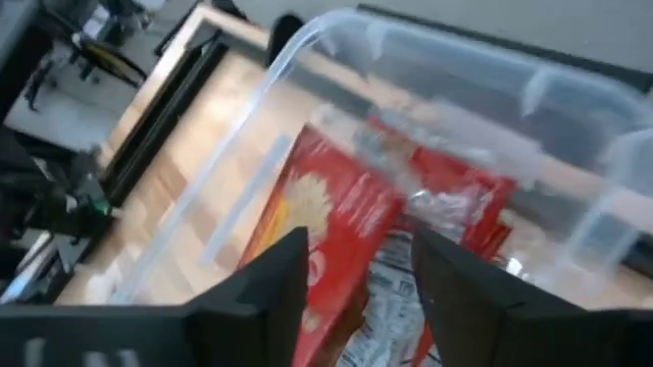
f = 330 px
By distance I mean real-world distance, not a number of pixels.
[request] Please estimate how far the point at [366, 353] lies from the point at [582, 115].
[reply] roughly 145 mm
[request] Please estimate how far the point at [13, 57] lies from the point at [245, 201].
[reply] roughly 739 mm
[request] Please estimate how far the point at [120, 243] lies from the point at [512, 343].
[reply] roughly 577 mm
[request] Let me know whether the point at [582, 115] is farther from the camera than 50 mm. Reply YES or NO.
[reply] YES
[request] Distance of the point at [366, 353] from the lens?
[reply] Close to 171 mm.
